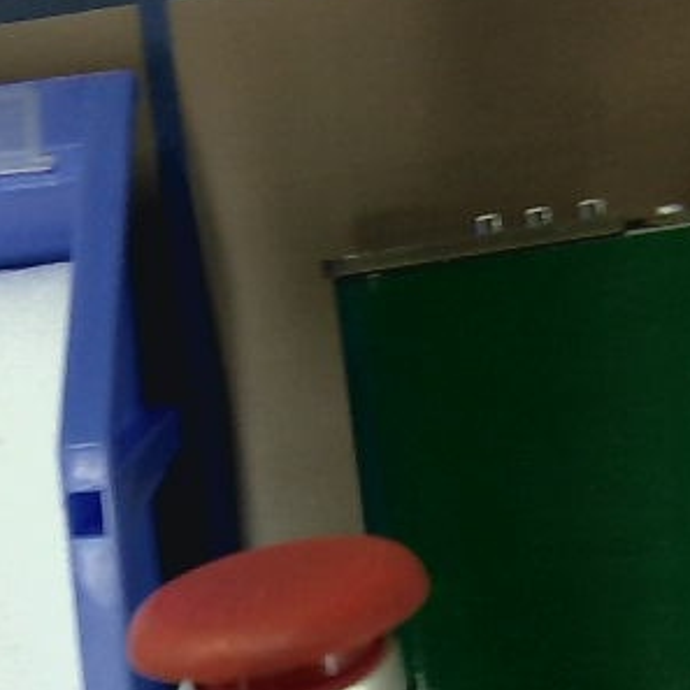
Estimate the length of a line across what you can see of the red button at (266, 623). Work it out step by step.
Physical span ≈ 4.4 cm
Edge pixels: (131, 646), (427, 596)
Span in the image = √((427 - 131)² + (646 - 596)²) = 300 px
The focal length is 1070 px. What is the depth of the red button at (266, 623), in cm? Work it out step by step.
Distance = focal length · physical span / span in the image = 1070 · 4.4 / 300 = 15.7 cm
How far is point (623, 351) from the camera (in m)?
0.297
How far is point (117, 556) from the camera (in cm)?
25.5
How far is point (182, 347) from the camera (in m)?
0.365
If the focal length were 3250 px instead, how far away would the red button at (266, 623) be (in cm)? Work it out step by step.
Distance = focal length · physical span / span in the image = 3250 · 4.4 / 300 = 47.7 cm
